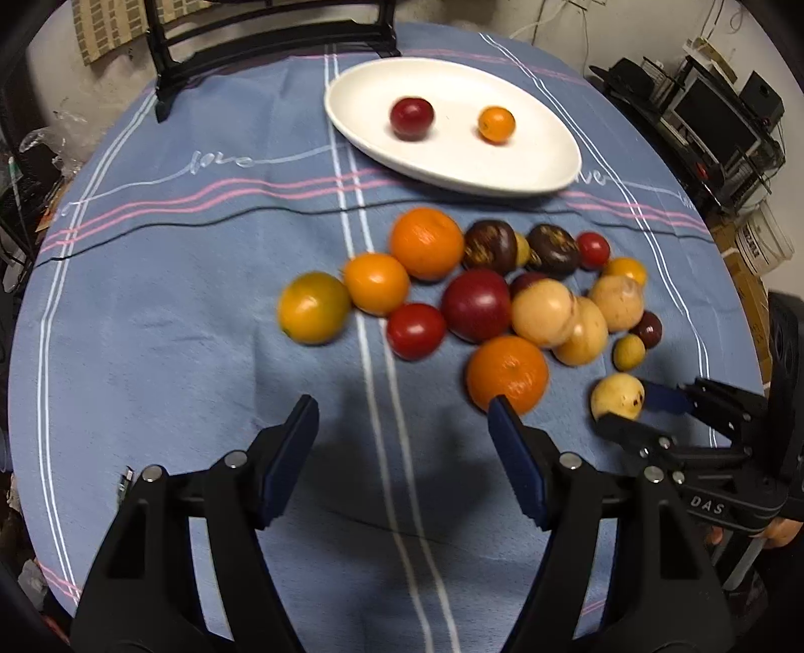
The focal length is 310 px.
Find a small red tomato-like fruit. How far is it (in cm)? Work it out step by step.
Pixel: (416, 331)
Opposite edges: (390, 346), (441, 314)
Span in the image = √((441 − 390)² + (346 − 314)²) = 60 px
Actual span ≈ 3.2 cm
Distance = focal length × actual span / span in the image = 310 × 3.2 / 60 = 16.5 cm
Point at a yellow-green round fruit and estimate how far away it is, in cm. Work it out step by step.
Pixel: (312, 307)
Opposite edges: (298, 343), (328, 274)
Span in the image = √((328 − 298)² + (343 − 274)²) = 75 px
Actual span ≈ 3.9 cm
Distance = focal length × actual span / span in the image = 310 × 3.9 / 75 = 16.1 cm
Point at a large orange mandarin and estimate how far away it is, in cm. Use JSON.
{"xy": [426, 243], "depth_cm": 16.8}
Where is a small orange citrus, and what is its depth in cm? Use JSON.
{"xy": [376, 284], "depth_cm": 16.2}
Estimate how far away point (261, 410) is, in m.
0.149
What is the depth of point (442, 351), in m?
0.179
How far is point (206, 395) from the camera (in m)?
0.146
